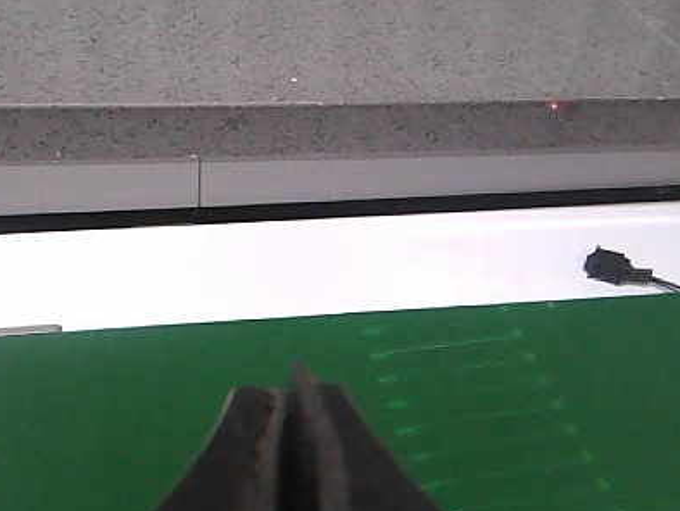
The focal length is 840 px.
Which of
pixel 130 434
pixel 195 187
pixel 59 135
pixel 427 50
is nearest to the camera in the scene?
pixel 130 434

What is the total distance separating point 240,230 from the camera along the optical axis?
58.2cm

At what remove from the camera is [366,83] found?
1.854 feet

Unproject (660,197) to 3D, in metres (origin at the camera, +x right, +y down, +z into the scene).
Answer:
(0.247, -0.045, 0.676)

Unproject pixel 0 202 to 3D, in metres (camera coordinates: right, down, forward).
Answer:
(-0.223, -0.035, 0.544)

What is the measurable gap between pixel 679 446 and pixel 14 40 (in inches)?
18.26

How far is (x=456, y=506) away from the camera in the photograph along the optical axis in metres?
0.345

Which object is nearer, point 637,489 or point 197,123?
point 637,489

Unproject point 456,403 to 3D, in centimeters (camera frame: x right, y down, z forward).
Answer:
(5.2, 6.7, 38.8)

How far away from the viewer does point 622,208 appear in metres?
0.654

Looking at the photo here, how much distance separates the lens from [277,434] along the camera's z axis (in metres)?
0.100

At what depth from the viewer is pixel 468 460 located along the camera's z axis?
364 mm

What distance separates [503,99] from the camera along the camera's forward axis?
1.867ft

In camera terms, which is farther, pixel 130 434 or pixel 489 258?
pixel 489 258

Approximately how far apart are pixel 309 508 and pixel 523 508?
27.3 cm

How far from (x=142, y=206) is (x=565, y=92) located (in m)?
0.297

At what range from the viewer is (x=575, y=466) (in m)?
0.368

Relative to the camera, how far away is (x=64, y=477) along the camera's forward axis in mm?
332

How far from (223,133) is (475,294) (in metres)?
0.193

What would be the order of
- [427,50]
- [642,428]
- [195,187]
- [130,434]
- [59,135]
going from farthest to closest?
[427,50] > [195,187] > [59,135] > [642,428] > [130,434]

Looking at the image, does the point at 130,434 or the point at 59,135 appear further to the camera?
the point at 59,135

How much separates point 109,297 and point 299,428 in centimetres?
42.8

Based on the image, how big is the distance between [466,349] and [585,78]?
0.276 metres
